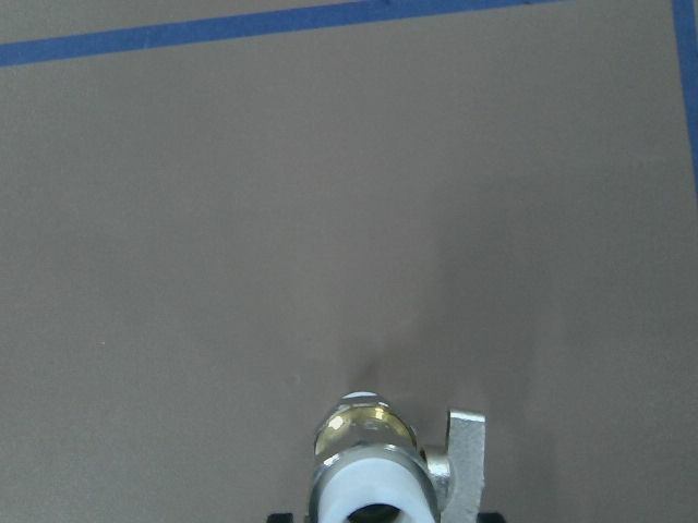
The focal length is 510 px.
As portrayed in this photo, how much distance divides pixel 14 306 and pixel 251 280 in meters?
0.108

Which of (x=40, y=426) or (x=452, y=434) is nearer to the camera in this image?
(x=452, y=434)

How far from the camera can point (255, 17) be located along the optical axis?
228 millimetres

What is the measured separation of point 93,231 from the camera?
230 millimetres

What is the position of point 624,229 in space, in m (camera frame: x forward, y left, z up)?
(0.232, -0.126, 0.016)

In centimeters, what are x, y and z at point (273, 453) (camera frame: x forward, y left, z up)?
(23.2, 3.5, -8.7)

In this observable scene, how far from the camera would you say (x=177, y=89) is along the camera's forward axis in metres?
0.229

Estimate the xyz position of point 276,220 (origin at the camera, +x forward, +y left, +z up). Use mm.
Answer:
(230, 33, 20)

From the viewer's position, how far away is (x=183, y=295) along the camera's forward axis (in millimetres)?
231

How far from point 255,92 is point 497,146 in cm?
11.3

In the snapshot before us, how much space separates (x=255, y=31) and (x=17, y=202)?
0.436 feet

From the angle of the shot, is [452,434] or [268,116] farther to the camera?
[268,116]

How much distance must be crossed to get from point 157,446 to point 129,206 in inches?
4.35

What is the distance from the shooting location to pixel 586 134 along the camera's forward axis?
23.1 centimetres

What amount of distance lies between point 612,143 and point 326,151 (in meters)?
0.131

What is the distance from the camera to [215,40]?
22.8cm

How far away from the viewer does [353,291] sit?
231mm

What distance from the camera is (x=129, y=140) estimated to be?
0.751 ft

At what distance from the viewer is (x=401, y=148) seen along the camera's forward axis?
23.0 centimetres

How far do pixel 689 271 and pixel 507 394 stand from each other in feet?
0.333

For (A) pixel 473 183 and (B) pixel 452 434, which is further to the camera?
(A) pixel 473 183
